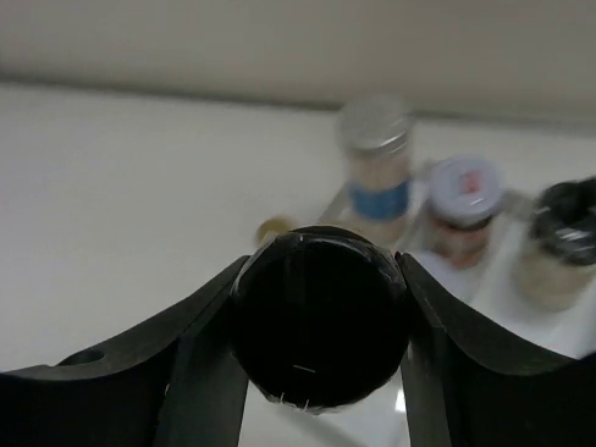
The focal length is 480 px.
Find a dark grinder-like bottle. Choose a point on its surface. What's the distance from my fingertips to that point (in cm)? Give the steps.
Where the fingertips would meet: at (327, 265), depth: about 14.9 cm
Dark grinder-like bottle: at (323, 327), depth: about 11.0 cm
Forward = object depth - fingertip depth = 11.0 - 14.9 = -3.9 cm
Right of the fingertips: about 0.0 cm
Down from the fingertips: about 0.9 cm
Total distance = sqrt(forward^2 + right^2 + down^2) = sqrt((-3.9)^2 + 0.0^2 + 0.9^2) = 4.0 cm
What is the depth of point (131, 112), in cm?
63.9
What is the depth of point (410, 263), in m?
0.133
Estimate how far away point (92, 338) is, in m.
0.459
